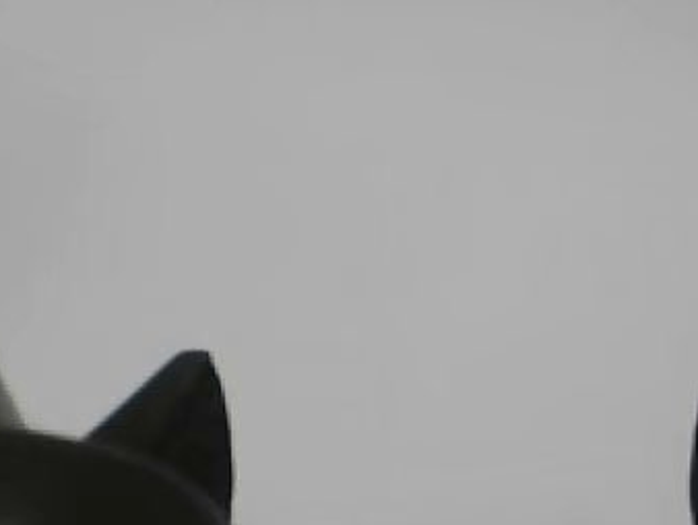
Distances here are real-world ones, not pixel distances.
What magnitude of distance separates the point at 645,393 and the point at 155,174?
0.365ft

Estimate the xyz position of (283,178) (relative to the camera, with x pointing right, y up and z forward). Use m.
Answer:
(-0.013, 0.017, 0.214)

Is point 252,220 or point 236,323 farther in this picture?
point 252,220

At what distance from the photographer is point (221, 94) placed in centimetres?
24.0

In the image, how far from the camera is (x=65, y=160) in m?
0.22

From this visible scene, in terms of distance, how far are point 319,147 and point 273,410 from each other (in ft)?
0.24

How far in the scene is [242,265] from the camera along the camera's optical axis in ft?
0.64

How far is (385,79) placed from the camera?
0.24m

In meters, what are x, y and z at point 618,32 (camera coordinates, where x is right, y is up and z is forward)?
(0.069, 0.059, 0.252)

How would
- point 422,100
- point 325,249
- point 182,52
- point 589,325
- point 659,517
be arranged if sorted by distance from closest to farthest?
point 659,517, point 589,325, point 325,249, point 422,100, point 182,52

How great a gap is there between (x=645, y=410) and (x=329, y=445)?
0.168 feet

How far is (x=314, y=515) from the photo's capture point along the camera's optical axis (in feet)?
0.50

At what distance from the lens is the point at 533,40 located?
0.25m

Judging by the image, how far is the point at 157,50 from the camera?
0.840 feet

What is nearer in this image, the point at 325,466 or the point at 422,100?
the point at 325,466

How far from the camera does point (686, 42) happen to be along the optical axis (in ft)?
0.81

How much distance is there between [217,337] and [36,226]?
0.05 metres

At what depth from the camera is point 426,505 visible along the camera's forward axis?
152mm

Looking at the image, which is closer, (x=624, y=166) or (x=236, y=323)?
(x=236, y=323)

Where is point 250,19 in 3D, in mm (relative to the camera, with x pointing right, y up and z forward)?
(-25, 63, 266)

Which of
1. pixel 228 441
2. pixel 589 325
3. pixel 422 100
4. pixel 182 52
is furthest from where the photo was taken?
pixel 182 52

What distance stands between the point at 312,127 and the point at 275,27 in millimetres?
47

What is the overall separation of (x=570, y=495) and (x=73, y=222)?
0.11 m
